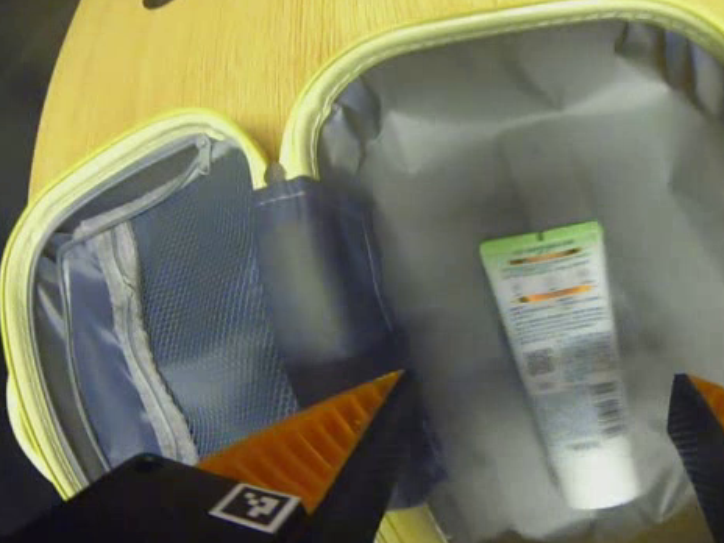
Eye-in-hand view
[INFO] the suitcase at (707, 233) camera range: 0.213 m
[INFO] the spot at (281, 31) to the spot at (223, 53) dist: 0.052 m
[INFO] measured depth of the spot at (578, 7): 0.193 m
